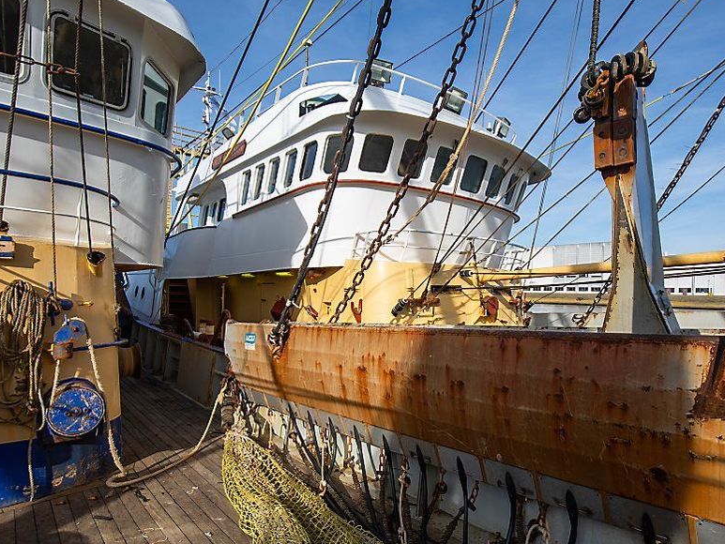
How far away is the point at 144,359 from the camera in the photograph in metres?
12.3

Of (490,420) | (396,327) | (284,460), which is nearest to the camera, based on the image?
(490,420)

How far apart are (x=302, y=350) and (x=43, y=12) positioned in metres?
4.22

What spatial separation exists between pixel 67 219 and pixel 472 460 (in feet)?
15.0

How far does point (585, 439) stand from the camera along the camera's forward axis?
95.3 inches

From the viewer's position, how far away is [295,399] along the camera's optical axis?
463 cm

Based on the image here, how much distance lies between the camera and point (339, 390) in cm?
395

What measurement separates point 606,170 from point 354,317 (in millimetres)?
4372

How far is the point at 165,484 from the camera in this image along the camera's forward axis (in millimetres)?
4931

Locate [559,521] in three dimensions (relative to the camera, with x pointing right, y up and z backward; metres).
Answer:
(1.19, -1.50, -2.81)

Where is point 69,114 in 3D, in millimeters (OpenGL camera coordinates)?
(-3026, 1633, -5215)

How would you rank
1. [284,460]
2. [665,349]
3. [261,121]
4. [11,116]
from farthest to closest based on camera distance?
1. [261,121]
2. [284,460]
3. [11,116]
4. [665,349]

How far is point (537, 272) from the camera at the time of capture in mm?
5693

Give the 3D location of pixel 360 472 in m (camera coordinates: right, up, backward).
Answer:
(-0.01, -1.86, -4.46)

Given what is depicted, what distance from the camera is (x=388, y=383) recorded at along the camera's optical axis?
3470 mm

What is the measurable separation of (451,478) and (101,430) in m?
3.59

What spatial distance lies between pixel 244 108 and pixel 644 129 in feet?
30.5

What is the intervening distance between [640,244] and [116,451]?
509 cm

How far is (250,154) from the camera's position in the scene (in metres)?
10.4

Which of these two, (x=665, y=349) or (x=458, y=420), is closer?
(x=665, y=349)

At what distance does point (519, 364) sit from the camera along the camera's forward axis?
8.74 feet

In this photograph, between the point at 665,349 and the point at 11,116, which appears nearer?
the point at 665,349

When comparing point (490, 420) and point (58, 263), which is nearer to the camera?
point (490, 420)
